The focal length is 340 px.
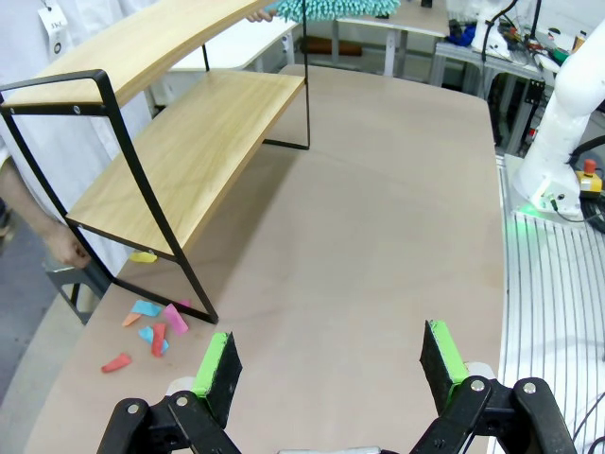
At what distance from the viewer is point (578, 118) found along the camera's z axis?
0.550m

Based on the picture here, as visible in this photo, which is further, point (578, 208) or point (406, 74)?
point (406, 74)

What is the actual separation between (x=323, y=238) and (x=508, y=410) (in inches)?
18.22

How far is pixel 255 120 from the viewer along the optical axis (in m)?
0.477

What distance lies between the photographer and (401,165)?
645 mm

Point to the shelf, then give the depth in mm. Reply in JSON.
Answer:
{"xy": [189, 142], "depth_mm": 452}

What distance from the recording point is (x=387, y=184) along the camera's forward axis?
61.2 centimetres

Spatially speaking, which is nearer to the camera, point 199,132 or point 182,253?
point 182,253

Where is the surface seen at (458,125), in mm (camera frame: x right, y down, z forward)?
(366, -258, 739)

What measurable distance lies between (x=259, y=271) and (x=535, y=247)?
634 millimetres

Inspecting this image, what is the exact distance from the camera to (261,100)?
20.17 inches

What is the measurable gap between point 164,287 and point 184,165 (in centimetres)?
19.5

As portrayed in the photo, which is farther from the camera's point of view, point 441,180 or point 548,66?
point 548,66

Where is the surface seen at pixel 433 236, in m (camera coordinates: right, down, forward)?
(0.208, 0.006, 0.534)

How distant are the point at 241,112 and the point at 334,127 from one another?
0.958 feet

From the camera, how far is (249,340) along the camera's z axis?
1.434 ft

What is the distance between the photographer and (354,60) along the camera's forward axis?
307.9cm

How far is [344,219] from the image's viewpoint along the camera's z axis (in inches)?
22.21
